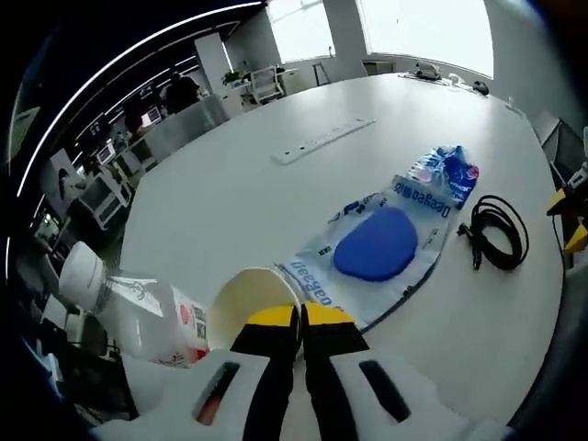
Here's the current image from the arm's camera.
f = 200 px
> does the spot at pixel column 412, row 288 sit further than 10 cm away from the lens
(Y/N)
Y
